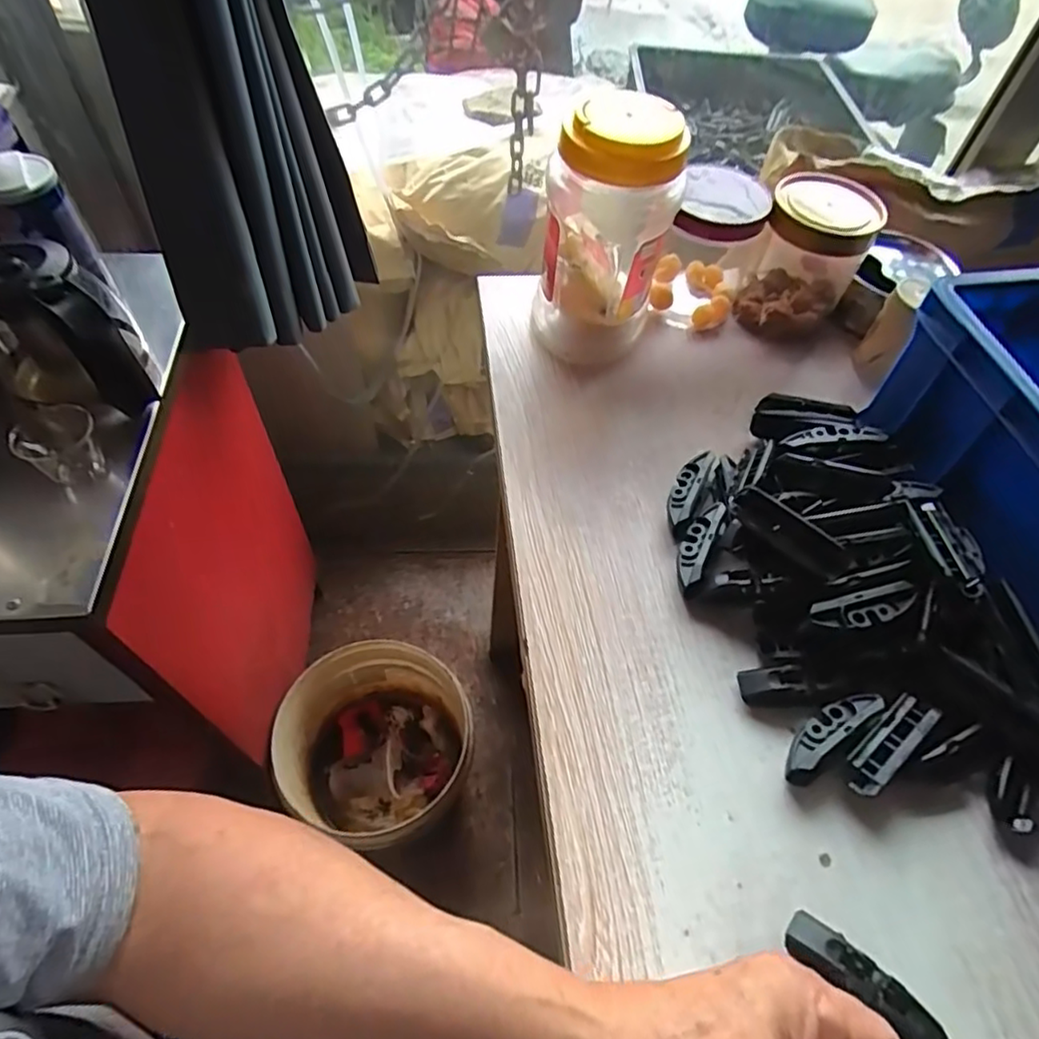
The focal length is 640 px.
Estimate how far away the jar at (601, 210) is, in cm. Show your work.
Opposite edges: (630, 90), (585, 365)
Physical size ≈ 21.6 cm
Apparent size = sqrt((630 - 585)^2 + (365 - 90)^2) = 279 px
Depth = focal length * physical size / apparent size = 640 * 21.6 / 279 = 49.5 cm
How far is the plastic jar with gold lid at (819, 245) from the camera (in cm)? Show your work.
Opposite edges: (840, 176), (772, 339)
Physical size ≈ 15.0 cm
Apparent size = sqrt((840 - 772)^2 + (339 - 176)^2) = 177 px
Depth = focal length * physical size / apparent size = 640 * 15.0 / 177 = 54.2 cm
